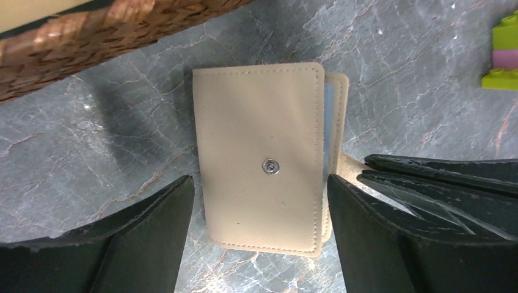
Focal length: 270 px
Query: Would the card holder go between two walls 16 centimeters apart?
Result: yes
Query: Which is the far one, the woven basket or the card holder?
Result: the card holder
